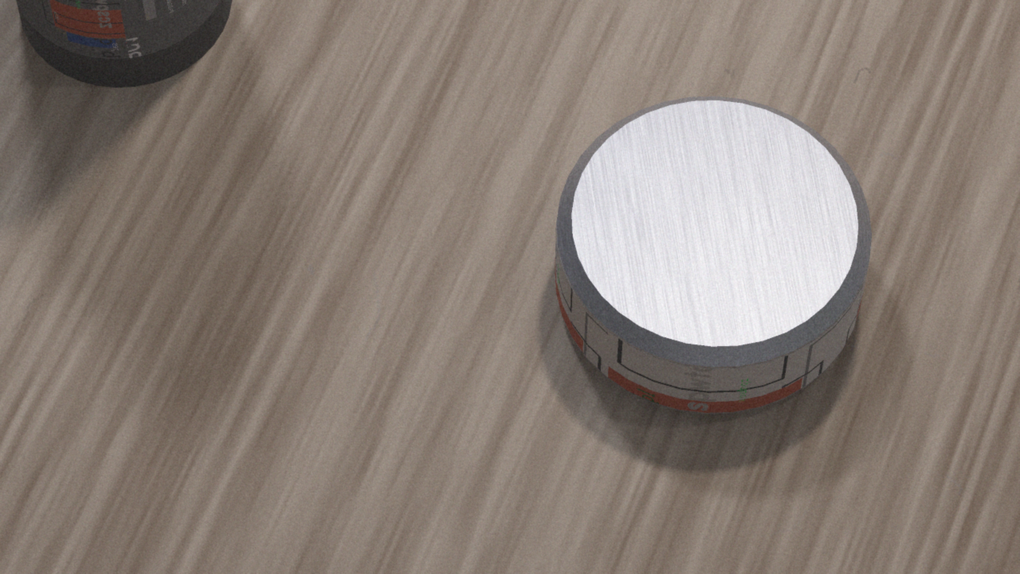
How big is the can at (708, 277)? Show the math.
Actual size ≈ 8.8 cm
Edges: (692, 412), (730, 97)
Size in pixels = √((730 - 692)² + (412 - 97)²) = 317 px
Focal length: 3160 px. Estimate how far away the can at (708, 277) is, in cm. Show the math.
Depth = focal length · actual size / size in pixels = 3160 · 8.8 / 317 = 87.7 cm
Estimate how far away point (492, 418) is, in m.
0.860
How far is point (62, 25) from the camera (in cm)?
89.0
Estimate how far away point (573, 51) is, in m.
0.919
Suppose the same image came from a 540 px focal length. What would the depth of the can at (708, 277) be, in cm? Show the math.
Depth = focal length · actual size / size in pixels = 540 · 8.8 / 317 = 15.0 cm
